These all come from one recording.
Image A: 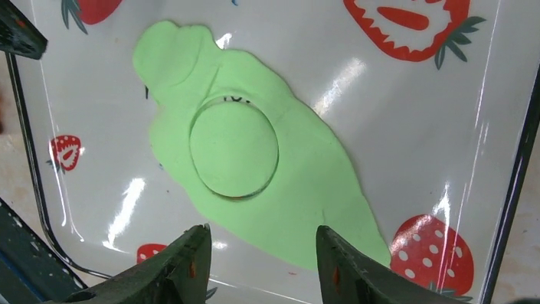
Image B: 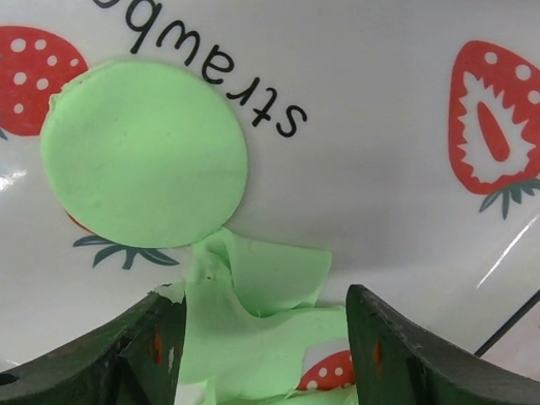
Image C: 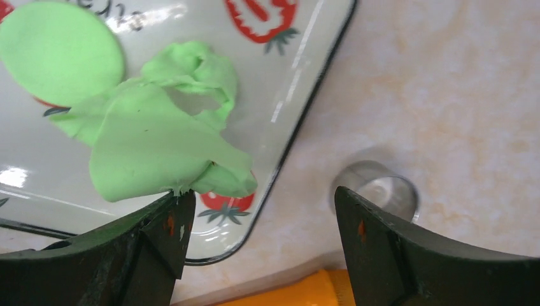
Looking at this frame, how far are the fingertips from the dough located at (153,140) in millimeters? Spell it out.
sixty-three millimetres
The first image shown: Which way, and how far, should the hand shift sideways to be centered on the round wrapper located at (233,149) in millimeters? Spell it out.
left by twenty millimetres
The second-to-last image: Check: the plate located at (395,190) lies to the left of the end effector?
no
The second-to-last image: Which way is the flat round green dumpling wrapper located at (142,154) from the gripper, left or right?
left
